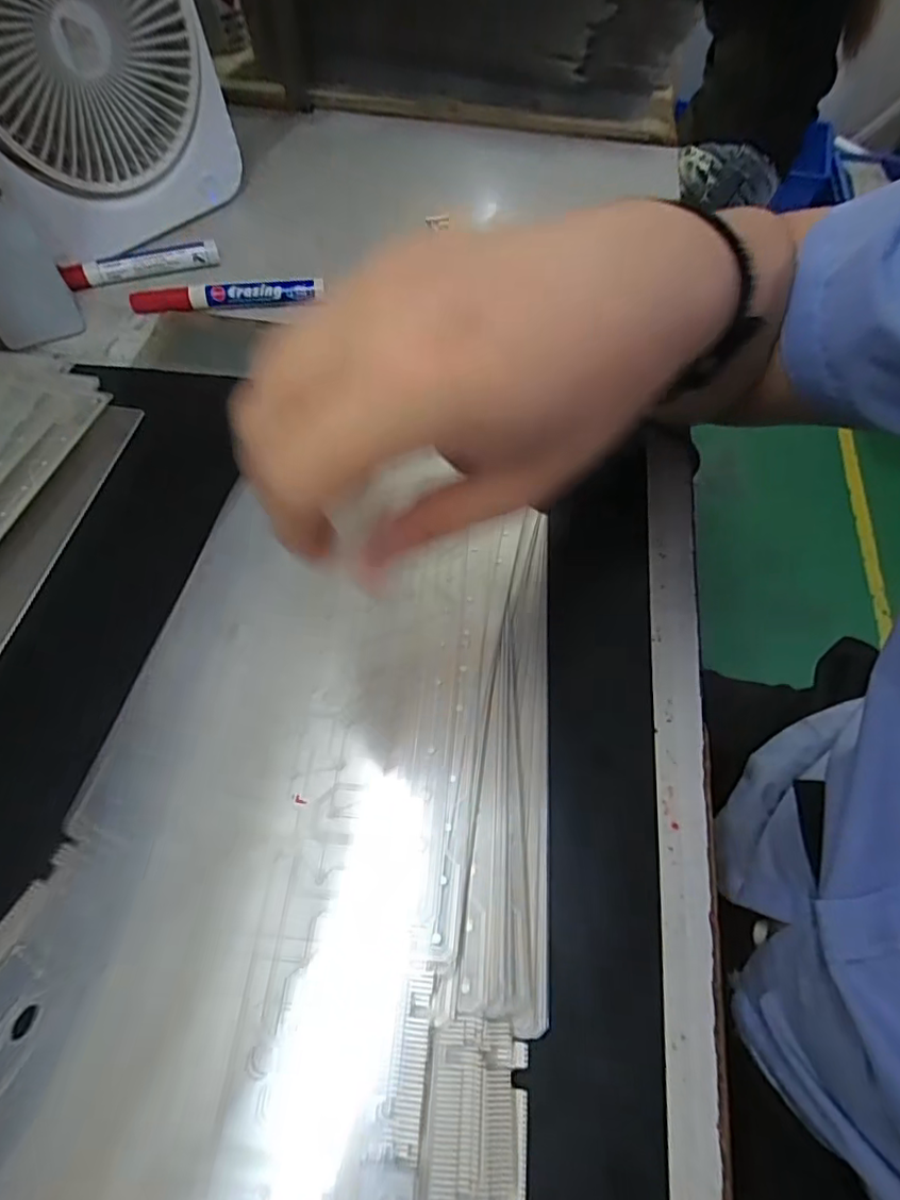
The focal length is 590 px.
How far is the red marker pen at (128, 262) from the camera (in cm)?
45.3
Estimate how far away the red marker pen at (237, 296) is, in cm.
43.6
